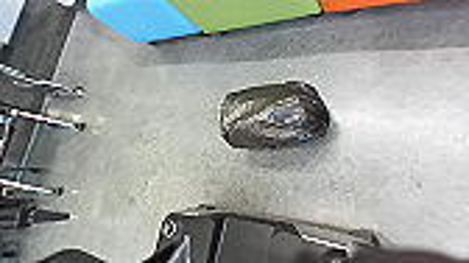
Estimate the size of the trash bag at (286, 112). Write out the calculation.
True span ≈ 33.8 cm
Edges: (222, 121), (324, 108)
Apparent span = √((324 − 222)² + (121 − 108)²) = 103 px
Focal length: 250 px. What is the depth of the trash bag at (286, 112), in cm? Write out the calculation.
Distance from the camera = focal length × true span / apparent span = 250 × 33.8 / 103 = 82.0 cm
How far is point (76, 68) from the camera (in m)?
2.36
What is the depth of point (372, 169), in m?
0.81
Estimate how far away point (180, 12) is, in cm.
116.2
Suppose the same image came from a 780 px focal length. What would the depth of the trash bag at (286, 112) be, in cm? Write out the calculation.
Distance from the camera = focal length × true span / apparent span = 780 × 33.8 / 103 = 256.0 cm
